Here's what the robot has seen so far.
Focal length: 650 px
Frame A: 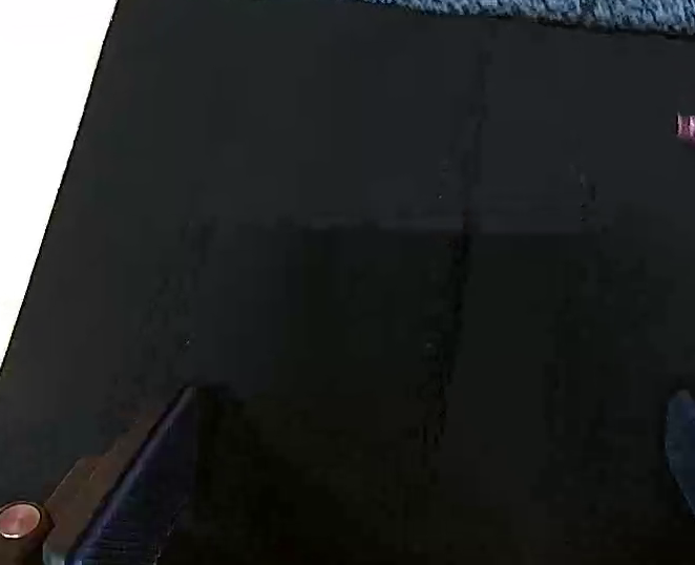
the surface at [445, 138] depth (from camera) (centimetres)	13.2
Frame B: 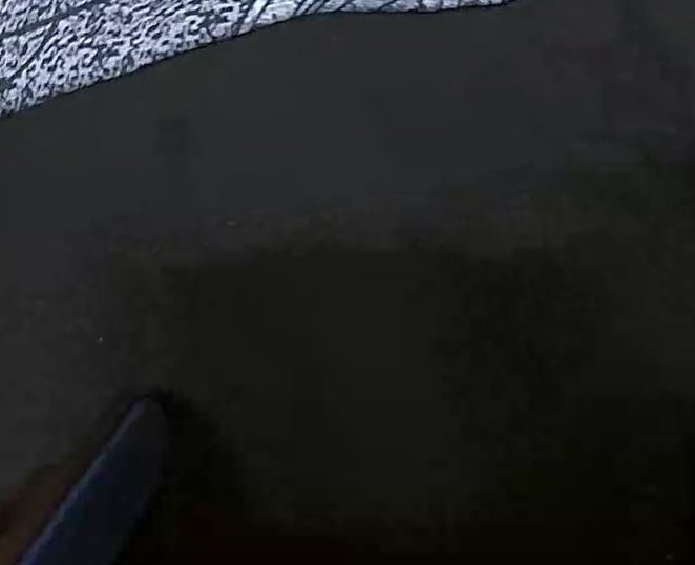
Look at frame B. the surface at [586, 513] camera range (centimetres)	11.4
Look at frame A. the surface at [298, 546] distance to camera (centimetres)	12.2
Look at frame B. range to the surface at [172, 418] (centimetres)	12.5
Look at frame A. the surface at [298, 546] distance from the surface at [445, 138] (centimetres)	8.9
